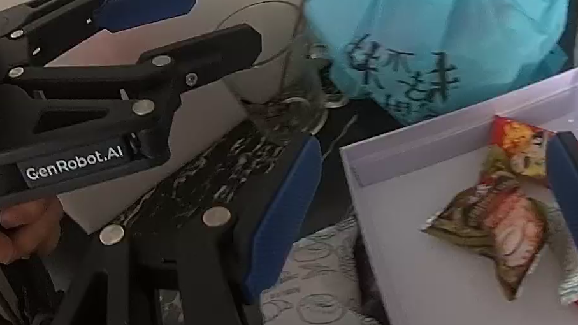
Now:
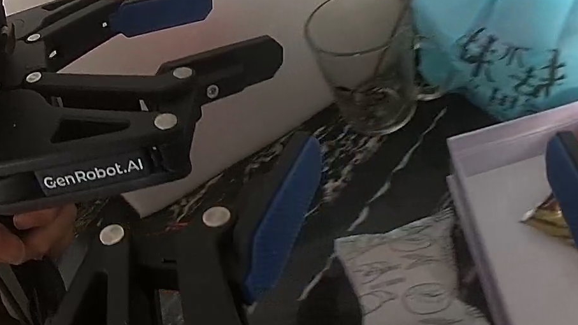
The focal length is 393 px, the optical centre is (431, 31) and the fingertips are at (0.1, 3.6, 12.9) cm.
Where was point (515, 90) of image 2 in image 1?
[406, 96]
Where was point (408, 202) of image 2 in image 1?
[318, 211]
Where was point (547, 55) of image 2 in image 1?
[432, 58]
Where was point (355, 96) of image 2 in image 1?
[268, 107]
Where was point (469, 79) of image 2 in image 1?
[362, 87]
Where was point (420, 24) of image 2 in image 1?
[314, 33]
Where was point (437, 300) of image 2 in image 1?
[330, 310]
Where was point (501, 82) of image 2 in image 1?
[392, 88]
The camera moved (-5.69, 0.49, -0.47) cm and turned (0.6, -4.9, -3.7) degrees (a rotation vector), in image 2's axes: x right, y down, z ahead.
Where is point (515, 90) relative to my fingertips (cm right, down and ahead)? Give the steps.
Same point in image 1: (406, 96)
Lens distortion: small
Corrected for the turn = (406, 96) rotated by (-0.6, 4.9, 3.7) degrees = (435, 99)
Parallax in x = 435 - 515 = -80 px
Pixels from centre = 435 - 431 = 4 px
Depth = (focal length * move right - pixels from centre * move ahead) / parallax = (393 * (-5.69) - 4 * (-0.47)) / (-80) = (-2236.17 - (-1.88)) / (-80) = -2234.29 / (-80) = 27.9 cm
Right of the camera = (x - centre x) * depth / focal length = (515 - 431) * 27.9 / 393 = 6.0 cm
Down from the camera = (y - centre y) * depth / focal length = (90 - 31) * 27.9 / 393 = 4.2 cm
From the fingertips = (right, down, depth) - fingertips = (6.0, 4.2, 27.9) - (0.1, 3.6, 12.9) = (5.9, 0.6, 15.0) cm
Between the fingers? no
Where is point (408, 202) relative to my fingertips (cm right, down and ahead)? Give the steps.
Same point in image 1: (318, 211)
Lens distortion: too large to triangulate
Depth by eye: about 29.2 cm
Right of the camera: about -1.8 cm
Down from the camera: about 13.6 cm
From the fingertips = (right, down, depth) - fingertips = (-1.8, 13.6, 29.2) - (0.1, 3.6, 12.9) = (-1.9, 10.0, 16.3) cm
Between the fingers? no
